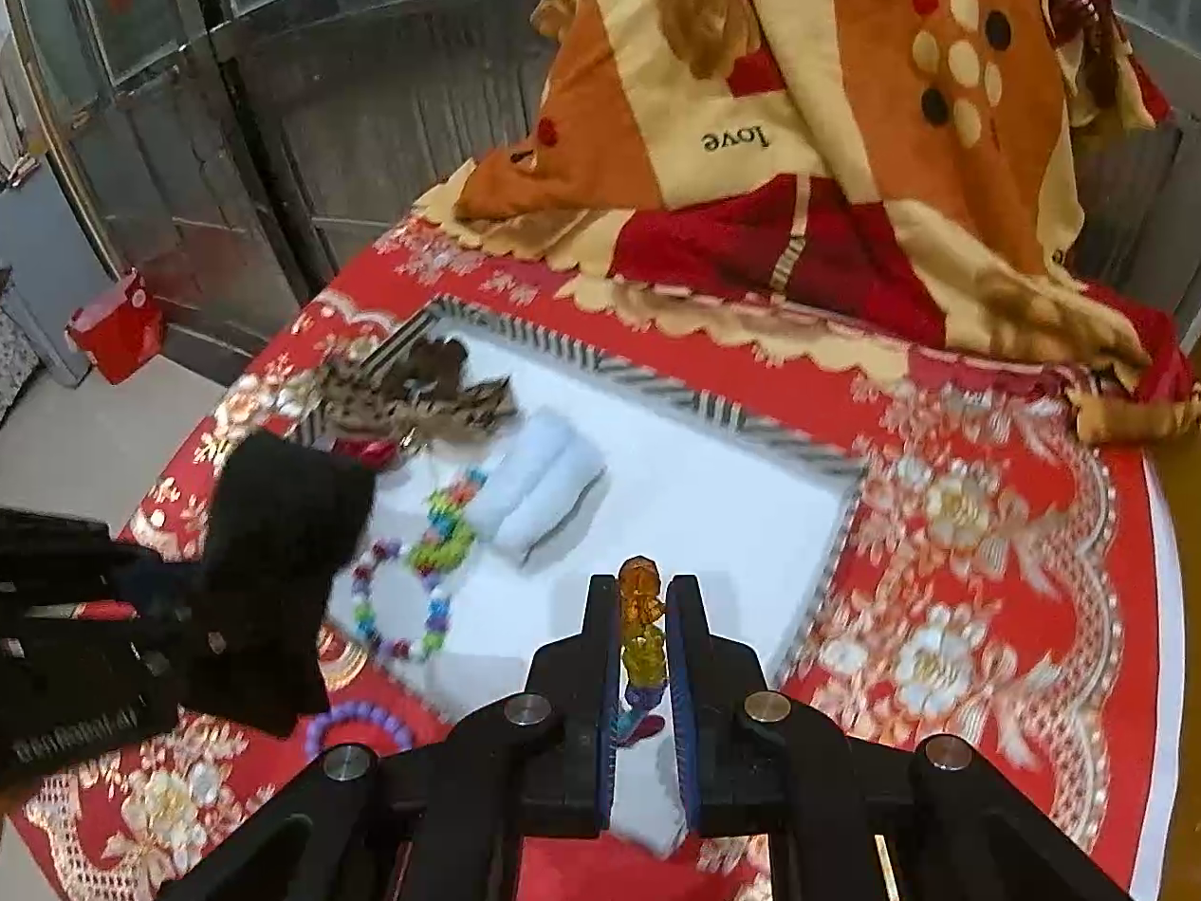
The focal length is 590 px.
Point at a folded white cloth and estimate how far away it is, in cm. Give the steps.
Location: (545, 494)
Edges: (489, 546), (576, 427)
Size in pixels = √((576 - 489)² + (546 - 427)²) = 147 px
Actual size ≈ 8.2 cm
Distance = focal length · actual size / size in pixels = 590 · 8.2 / 147 = 32.9 cm
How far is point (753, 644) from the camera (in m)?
0.283
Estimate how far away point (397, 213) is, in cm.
97.0
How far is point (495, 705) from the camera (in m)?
0.078
